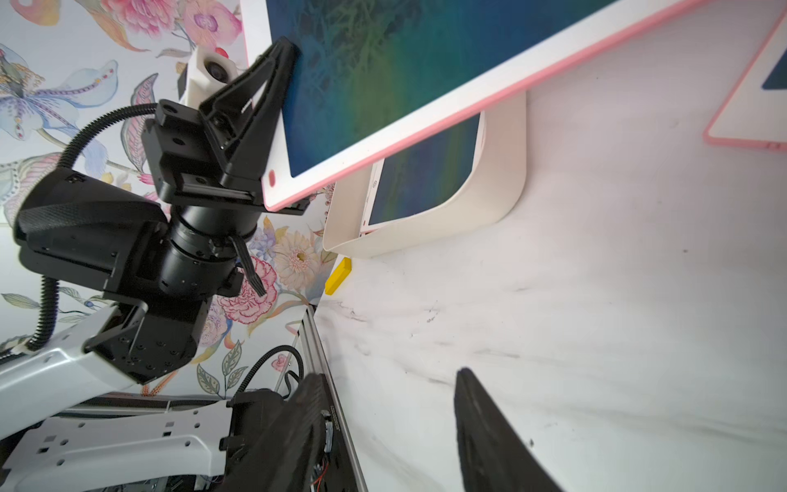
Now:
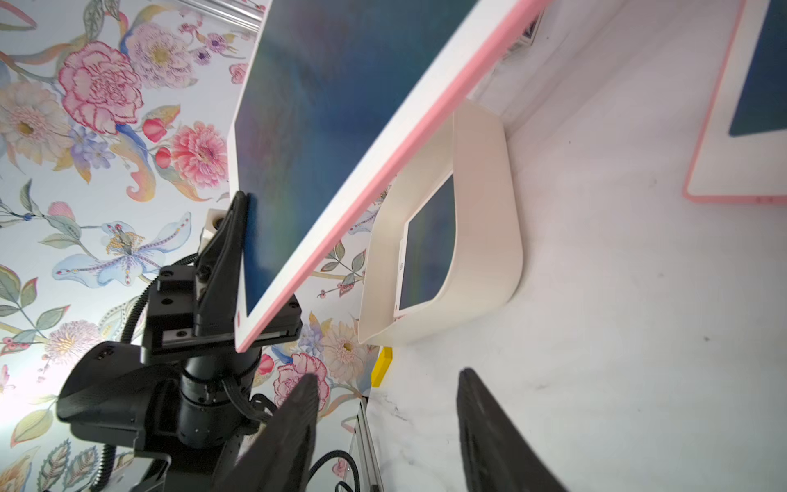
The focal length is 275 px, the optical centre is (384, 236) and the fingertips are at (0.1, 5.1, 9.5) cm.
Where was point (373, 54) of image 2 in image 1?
out of view
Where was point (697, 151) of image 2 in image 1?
[725, 100]
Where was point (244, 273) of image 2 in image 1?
[284, 131]
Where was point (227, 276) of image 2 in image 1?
[264, 130]
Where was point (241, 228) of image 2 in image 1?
[285, 81]
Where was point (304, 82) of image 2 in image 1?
out of view
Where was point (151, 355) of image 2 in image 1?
[173, 193]
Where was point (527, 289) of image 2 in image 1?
[521, 210]
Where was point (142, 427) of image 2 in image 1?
[122, 266]
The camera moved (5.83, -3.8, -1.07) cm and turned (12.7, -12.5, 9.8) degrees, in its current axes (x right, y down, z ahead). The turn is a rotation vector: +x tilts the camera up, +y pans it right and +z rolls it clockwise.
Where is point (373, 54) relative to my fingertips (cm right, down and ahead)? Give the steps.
In image 1: out of view, so can't triangulate
Estimated depth ≈ 8.8 cm
Right of the camera ≈ -0.4 cm
Down from the camera ≈ -5.4 cm
Offset = (right, down, depth) − fingertips = (-0.4, -5.4, 8.8) − (0.1, 5.1, 9.5) = (-0.5, -10.5, -0.7) cm
Is that point where the fingertips would close? no
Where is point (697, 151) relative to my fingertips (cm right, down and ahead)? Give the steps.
In image 1: (725, 100)
Lens distortion: small
Corrected for the turn = (725, 100) rotated by (-12.7, 12.5, -9.8) degrees = (834, 65)
Disparity in x = 834 − 697 = 137 px
Pixels from centre = 834 − 384 = 450 px
Depth = (focal length × move right − pixels from centre × move ahead) / disparity = (275 × 5.83 − 450 × (-1.07)) / 137 = (1603.25 − (-481.5)) / 137 = 2084.75 / 137 = 15.2 cm
Right of the camera ≈ 17.4 cm
Down from the camera ≈ -4.3 cm
Offset = (right, down, depth) − fingertips = (17.4, -4.3, 15.2) − (0.1, 5.1, 9.5) = (17.3, -9.4, 5.7) cm
Is that point where the fingertips would close? no
